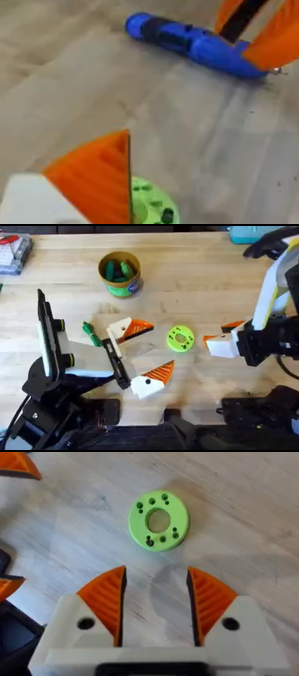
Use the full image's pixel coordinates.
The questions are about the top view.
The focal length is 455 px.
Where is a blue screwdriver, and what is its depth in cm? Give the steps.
Pixel: (194, 44)
Edge pixels: (192, 61), (203, 28)
Size in the image = √((203 − 192)² + (61 − 28)²) = 35 px
Physical size ≈ 4.7 cm
Distance from the camera = focal length × physical size / size in the image = 455 × 4.7 / 35 = 61.1 cm
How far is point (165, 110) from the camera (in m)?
0.528
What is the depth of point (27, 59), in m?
0.593
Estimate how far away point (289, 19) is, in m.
0.259
